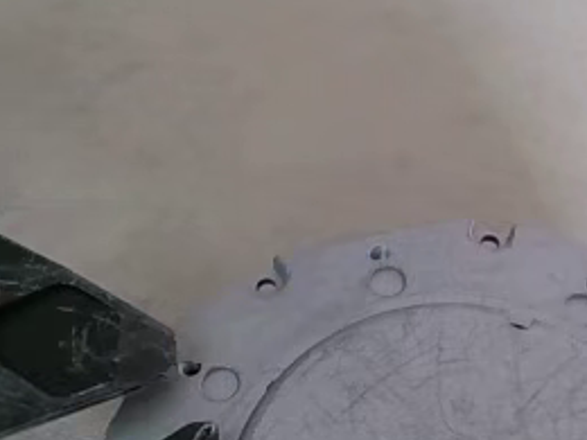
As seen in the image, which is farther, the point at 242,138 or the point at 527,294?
the point at 242,138

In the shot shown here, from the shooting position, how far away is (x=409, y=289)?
11.1 centimetres

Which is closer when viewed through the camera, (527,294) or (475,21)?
(527,294)

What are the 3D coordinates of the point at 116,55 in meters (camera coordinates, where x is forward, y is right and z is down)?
(0.175, -0.033, -0.030)

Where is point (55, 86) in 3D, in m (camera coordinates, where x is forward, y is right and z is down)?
(0.169, -0.043, -0.024)

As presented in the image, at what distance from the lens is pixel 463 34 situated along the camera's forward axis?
0.584 feet

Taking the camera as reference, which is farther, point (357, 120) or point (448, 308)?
point (357, 120)

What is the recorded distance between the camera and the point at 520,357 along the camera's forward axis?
10.4 centimetres

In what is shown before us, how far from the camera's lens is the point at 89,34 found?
17.8cm

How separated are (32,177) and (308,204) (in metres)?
0.047

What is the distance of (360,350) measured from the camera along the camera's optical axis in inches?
4.17

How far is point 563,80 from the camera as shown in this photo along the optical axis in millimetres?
170

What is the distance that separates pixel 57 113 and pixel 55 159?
1.1 cm

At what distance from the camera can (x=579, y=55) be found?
6.86 inches

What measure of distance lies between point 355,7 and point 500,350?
9.8 centimetres

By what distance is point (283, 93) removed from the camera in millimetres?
168

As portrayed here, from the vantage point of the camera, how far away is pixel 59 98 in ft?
0.550

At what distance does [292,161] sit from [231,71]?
25 mm

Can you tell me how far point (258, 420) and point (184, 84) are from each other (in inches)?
3.32

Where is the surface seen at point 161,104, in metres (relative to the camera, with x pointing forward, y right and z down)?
(0.167, -0.024, -0.020)

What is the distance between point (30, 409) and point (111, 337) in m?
0.012
